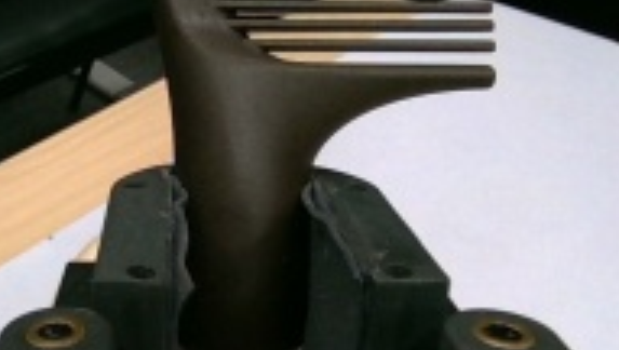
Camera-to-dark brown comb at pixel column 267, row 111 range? approx. 102 millimetres
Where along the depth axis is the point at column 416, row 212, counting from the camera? approx. 386 millimetres
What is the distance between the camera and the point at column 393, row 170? approx. 412 millimetres
